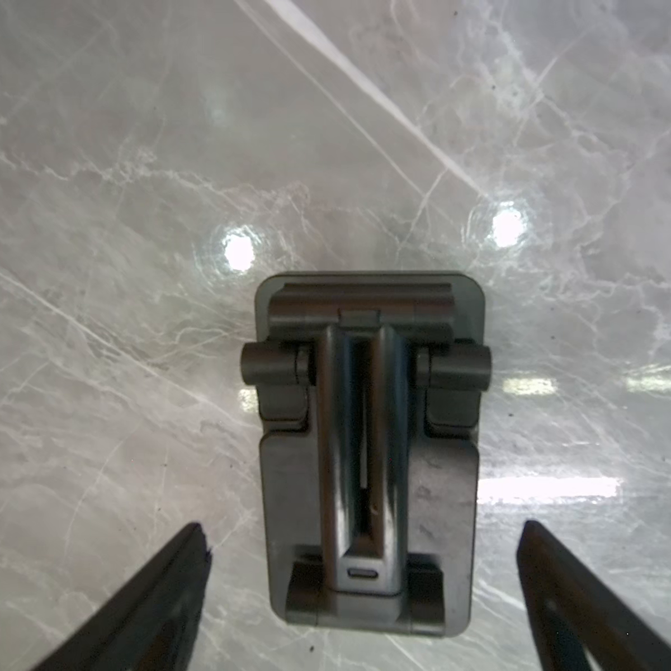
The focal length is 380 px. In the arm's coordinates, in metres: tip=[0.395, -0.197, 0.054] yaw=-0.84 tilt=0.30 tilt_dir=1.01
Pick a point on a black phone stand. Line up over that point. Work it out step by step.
Black phone stand: at (364, 452)
Where the gripper would land: (367, 523)
Offset right in the image ≈ -0.002 m
Offset up in the image ≈ 0.016 m
Image right, in the arm's axes = (cos(yaw), sin(yaw)) = (cos(-0.84), sin(-0.84)) = (0.667, -0.745)
Image up, in the arm's axes = (-sin(yaw), cos(yaw)) = (0.745, 0.667)
Move = offset right × image right + offset up × image up = -0.002 × (0.667, -0.745) + 0.016 × (0.745, 0.667) = (0.011, 0.012) m
New position = tip + move = (0.395, -0.197) + (0.011, 0.012) = (0.406, -0.185) m
Distance to move = √(0.011² + 0.012²) = 0.016 m
Already lined up (within 0.02 m)? 0.016 < 0.02, so yes
